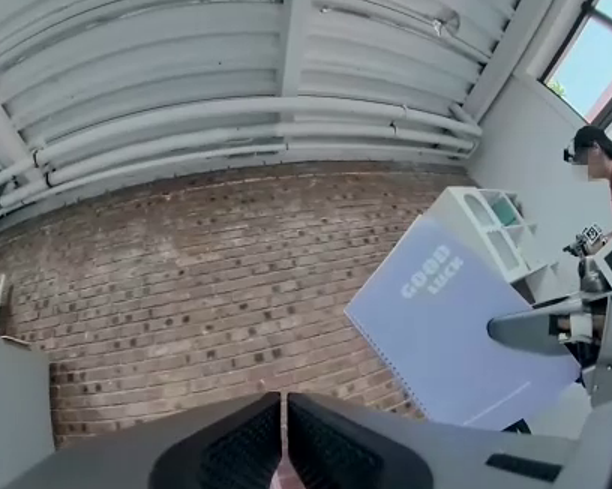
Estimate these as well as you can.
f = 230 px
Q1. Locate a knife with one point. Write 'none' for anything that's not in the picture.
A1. none

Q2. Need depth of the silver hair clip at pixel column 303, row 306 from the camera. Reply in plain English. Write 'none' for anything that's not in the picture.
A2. none

Q3. For this image, determine the depth of point column 437, row 156. Reply in plain English.
A3. I'd say 2.243 m.

Q4. Tell me how far it is between the notebook at pixel column 453, row 323 and point column 138, row 320. Reply in plain English. Write 'none' for anything that's not in the picture.
A4. Somewhere around 1.146 m.

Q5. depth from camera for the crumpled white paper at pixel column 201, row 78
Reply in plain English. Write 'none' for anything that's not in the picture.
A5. none

